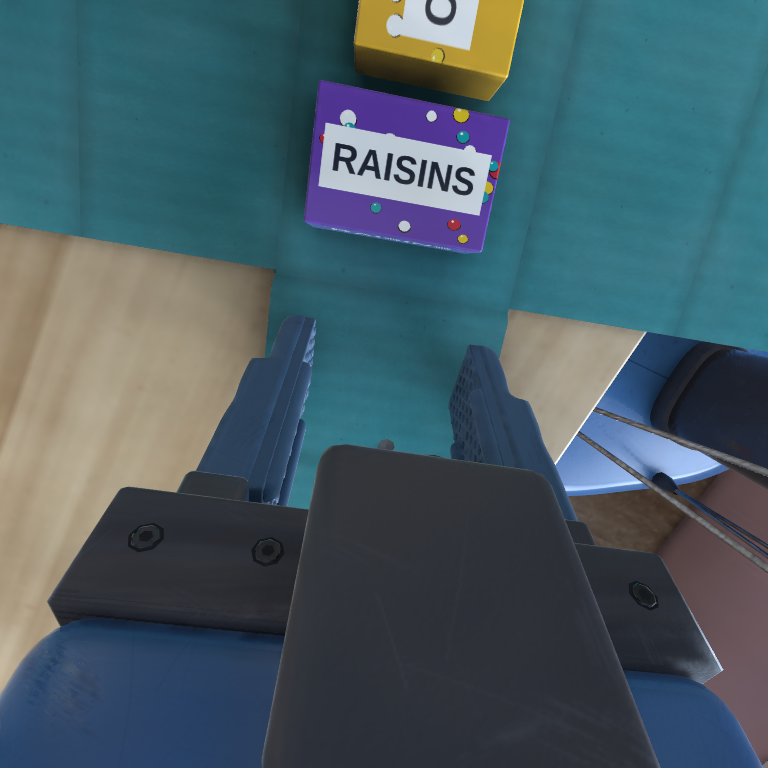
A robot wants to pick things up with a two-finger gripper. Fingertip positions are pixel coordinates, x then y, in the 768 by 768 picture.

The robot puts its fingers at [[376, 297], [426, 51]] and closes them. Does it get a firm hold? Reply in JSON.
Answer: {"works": false, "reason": "blocked"}

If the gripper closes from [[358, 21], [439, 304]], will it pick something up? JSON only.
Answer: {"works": false, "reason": "blocked"}

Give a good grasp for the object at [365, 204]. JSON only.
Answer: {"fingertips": [[284, 160], [509, 204]]}

